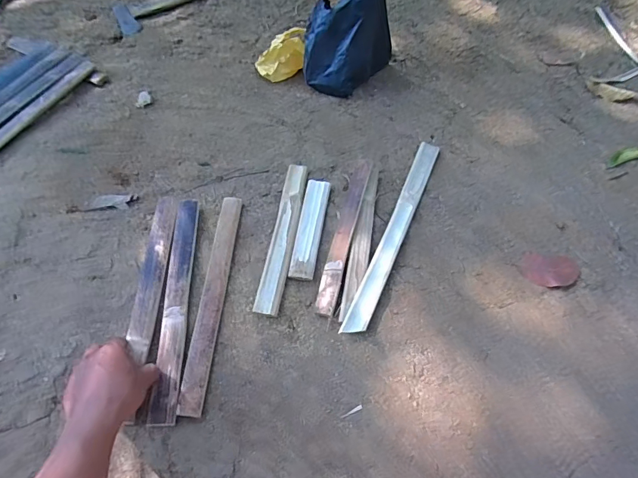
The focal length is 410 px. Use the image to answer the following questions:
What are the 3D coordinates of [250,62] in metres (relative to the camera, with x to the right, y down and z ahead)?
(-0.159, -0.412, 0.944)

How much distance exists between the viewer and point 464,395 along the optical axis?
21.85 inches

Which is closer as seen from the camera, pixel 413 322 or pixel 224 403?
pixel 224 403

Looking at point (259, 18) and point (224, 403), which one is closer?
point (224, 403)

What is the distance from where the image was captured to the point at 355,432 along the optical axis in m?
0.529

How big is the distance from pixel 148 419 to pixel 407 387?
0.346 m

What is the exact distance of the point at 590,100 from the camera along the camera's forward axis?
2.868 feet

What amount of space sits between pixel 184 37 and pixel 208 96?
23.6cm

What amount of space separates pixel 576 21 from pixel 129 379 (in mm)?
1292

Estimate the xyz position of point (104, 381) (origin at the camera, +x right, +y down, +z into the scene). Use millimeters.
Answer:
(-234, 155, 441)

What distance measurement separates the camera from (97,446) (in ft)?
1.193

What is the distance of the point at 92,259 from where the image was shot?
65.8 cm

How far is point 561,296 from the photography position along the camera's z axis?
0.633 metres

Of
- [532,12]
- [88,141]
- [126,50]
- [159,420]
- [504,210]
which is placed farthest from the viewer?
[532,12]

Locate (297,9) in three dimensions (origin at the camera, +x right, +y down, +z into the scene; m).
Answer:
(-0.056, -0.595, 1.051)

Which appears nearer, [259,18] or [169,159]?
[169,159]

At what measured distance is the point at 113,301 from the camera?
0.612 metres

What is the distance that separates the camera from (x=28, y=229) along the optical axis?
684 millimetres

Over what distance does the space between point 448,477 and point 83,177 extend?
0.770m

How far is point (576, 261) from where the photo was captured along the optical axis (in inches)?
25.65

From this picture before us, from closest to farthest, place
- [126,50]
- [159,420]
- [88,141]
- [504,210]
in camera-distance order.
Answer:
[159,420] < [504,210] < [88,141] < [126,50]

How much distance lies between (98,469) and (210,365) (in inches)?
8.15

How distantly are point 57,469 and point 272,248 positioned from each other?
0.397 metres
